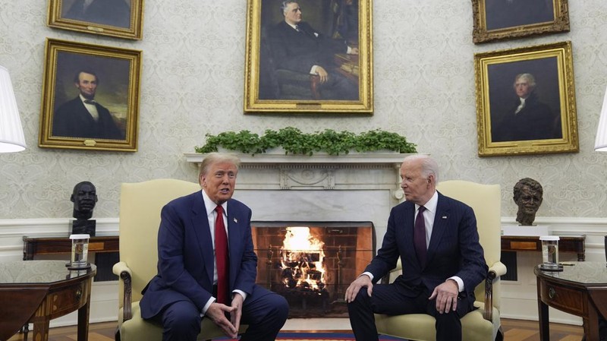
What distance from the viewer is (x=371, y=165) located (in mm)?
4656

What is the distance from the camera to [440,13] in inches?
199

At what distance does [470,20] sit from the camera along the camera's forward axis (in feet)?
16.3

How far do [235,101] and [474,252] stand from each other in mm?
3471

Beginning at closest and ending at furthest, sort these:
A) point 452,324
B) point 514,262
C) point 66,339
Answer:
1. point 452,324
2. point 66,339
3. point 514,262

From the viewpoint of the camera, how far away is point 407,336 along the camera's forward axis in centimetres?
232

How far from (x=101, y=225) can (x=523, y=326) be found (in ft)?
14.8

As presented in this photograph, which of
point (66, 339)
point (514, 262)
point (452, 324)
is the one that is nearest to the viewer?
point (452, 324)

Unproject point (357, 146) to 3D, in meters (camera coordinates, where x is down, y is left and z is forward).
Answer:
(-0.26, -0.60, 4.55)

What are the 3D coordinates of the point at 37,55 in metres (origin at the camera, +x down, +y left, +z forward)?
(-1.23, 2.84, 4.38)

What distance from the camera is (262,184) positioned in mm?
4730

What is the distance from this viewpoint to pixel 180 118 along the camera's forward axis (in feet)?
16.0

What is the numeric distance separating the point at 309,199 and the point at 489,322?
2.73m

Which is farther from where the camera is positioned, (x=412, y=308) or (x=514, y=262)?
(x=514, y=262)

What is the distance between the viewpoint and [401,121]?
502cm

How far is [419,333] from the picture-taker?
2.26 metres

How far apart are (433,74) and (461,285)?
339 centimetres

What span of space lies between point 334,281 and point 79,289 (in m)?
3.00

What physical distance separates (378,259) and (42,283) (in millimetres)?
1904

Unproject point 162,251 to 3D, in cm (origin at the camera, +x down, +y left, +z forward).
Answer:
(45, 78, 228)

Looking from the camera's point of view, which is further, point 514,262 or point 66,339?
point 514,262

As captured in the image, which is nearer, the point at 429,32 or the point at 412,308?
the point at 412,308

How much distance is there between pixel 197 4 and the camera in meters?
5.05
